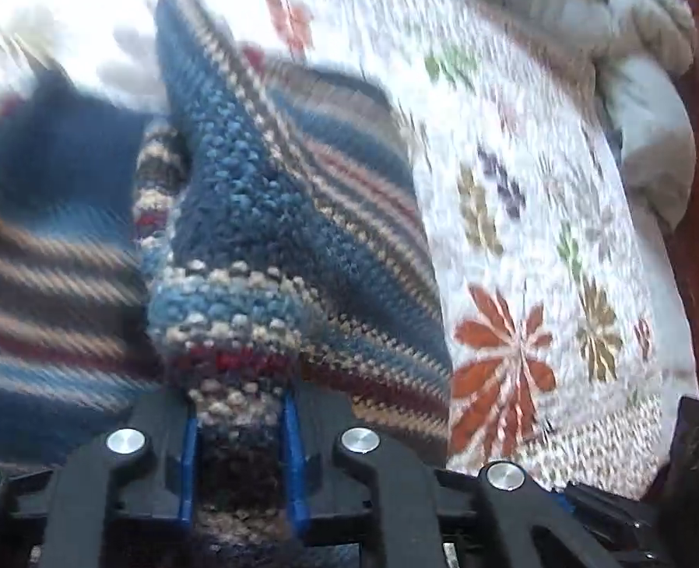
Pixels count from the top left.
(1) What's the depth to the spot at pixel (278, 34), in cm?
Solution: 37.6 cm
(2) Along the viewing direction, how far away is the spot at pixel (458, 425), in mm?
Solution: 347 mm
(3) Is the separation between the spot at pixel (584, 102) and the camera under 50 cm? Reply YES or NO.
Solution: NO
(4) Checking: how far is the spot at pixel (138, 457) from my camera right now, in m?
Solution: 0.071 m
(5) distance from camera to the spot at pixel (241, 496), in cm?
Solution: 9.6 cm
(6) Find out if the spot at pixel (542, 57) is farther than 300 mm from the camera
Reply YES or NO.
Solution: YES
